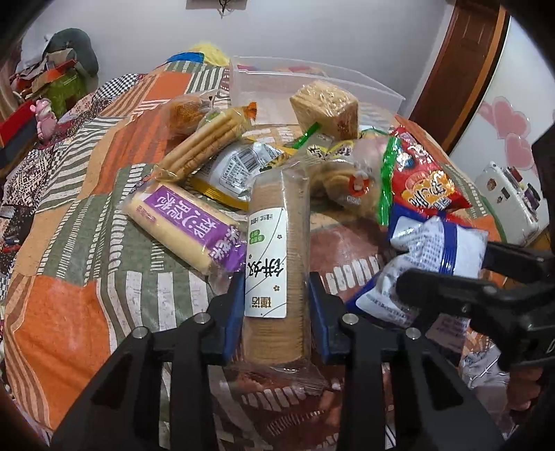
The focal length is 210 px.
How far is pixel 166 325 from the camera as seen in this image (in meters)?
0.111

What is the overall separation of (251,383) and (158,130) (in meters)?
0.293

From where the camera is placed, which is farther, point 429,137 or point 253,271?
point 429,137

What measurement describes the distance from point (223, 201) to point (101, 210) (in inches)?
6.26

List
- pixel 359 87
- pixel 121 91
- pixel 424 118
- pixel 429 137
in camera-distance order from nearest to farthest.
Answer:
1. pixel 359 87
2. pixel 429 137
3. pixel 121 91
4. pixel 424 118

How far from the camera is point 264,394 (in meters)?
0.097

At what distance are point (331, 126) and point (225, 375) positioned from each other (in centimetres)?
20.2

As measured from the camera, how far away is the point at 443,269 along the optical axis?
0.082 meters

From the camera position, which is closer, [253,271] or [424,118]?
[253,271]

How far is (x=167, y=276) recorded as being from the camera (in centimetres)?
13.2

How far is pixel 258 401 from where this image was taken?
9.4 centimetres

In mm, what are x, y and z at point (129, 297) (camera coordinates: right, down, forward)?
(-102, 50, 113)

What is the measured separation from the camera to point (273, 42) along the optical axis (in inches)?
44.72

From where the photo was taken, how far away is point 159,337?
2.52 inches

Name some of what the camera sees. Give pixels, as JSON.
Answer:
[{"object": "pale wall", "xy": [312, 31]}, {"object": "red box", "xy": [15, 121]}, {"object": "pink plush toy", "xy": [43, 117]}]

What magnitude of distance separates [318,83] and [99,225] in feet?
0.888

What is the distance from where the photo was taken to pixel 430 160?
0.531 feet

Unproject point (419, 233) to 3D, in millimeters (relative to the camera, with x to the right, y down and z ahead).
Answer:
(77, 5, 98)
